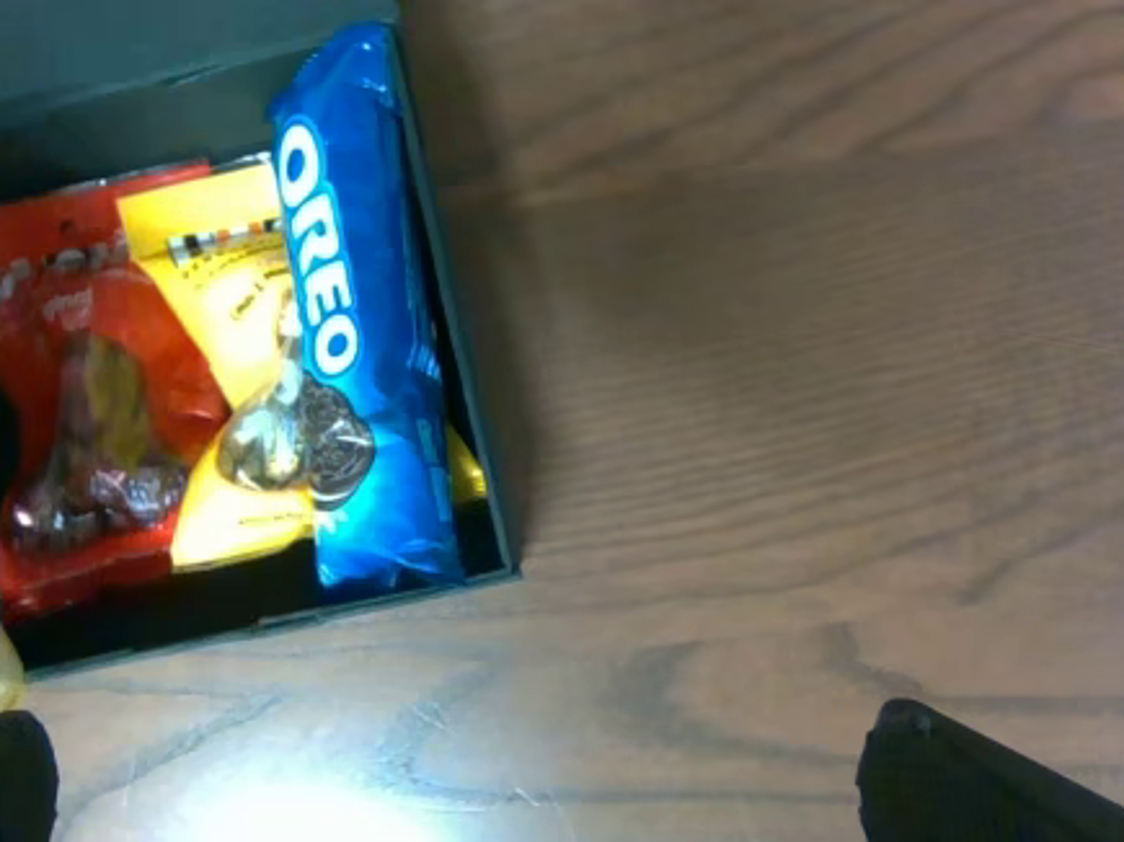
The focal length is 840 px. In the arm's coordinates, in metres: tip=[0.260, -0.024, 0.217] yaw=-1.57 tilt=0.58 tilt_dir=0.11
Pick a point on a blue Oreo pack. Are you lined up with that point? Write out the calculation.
Blue Oreo pack: pixel (373, 409)
Where the gripper would land: (493, 639)
Error right in the image: about -0.033 m
Error up in the image: about 0.071 m
Image right, in the arm's axes = (cos(yaw), sin(yaw)) = (cos(-1.57), sin(-1.57)) = (0.001, -1.000)
Image up, in the arm's axes = (-sin(yaw), cos(yaw)) = (1.000, 0.001)
Move = error right * image right + error up * image up = -0.033 * (0.001, -1.000) + 0.071 * (1.000, 0.001) = (0.071, 0.033) m
New position = tip + move = (0.260, -0.024) + (0.071, 0.033) = (0.331, 0.009) m
Length of the move = sqrt(0.071^2 + 0.033^2) = 0.078 m
Lined up (within 0.02 m)? 0.078 >= 0.02, so no
